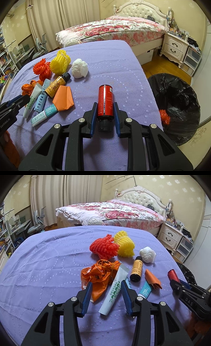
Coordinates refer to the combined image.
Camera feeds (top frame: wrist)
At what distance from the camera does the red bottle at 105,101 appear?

10.9cm

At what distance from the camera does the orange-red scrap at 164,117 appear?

23.4cm

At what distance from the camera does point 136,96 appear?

13.1cm

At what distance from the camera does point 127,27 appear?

64.6cm

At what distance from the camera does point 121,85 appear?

15.1cm

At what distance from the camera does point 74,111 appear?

12.6cm

